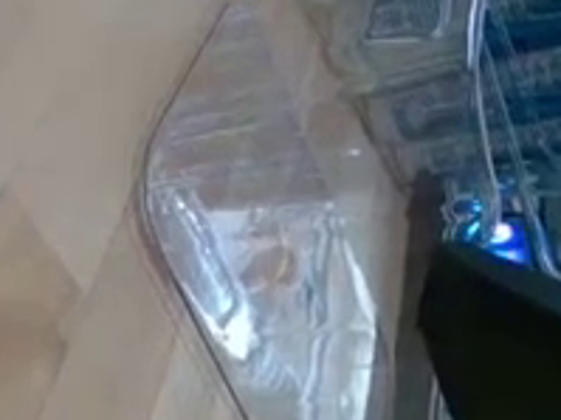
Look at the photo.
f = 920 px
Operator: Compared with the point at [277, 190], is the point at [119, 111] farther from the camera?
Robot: nope
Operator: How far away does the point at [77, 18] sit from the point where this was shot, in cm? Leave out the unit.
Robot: 28.0
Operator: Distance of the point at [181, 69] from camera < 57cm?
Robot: yep
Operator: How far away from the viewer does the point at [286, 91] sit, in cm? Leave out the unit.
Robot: 43.8
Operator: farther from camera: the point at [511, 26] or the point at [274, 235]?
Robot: point at [511, 26]
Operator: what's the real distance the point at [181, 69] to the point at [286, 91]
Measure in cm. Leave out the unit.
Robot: 10.2
